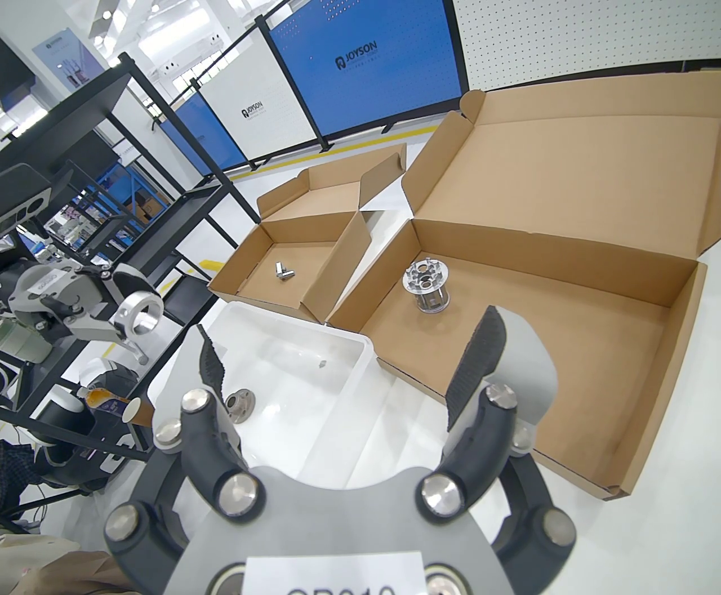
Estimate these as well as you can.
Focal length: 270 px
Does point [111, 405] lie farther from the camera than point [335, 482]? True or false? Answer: true
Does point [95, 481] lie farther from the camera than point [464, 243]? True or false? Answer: true
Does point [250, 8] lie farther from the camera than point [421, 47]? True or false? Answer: true
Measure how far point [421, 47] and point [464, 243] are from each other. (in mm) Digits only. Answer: 1780
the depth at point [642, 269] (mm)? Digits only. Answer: 233
